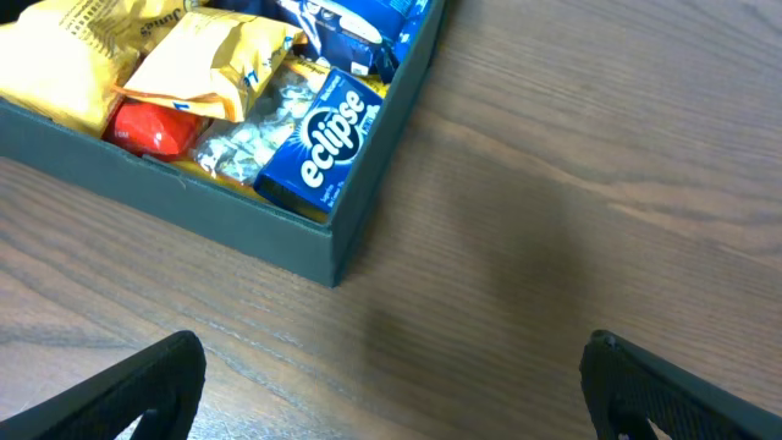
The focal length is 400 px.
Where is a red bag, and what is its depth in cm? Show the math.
Pixel: (155, 130)
Edge pixels: (111, 120), (193, 141)
Span in pixels = √((193 - 111)² + (141 - 120)²) = 85 px
Real span ≈ 3.8 cm
Distance = focal length · real span / span in pixels = 400 · 3.8 / 85 = 17.9 cm
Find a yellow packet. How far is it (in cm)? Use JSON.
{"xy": [204, 72], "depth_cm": 17.0}
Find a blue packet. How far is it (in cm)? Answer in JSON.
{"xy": [306, 171], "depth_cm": 17.2}
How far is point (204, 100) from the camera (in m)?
0.173
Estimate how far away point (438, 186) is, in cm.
25.0
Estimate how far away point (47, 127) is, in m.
0.155
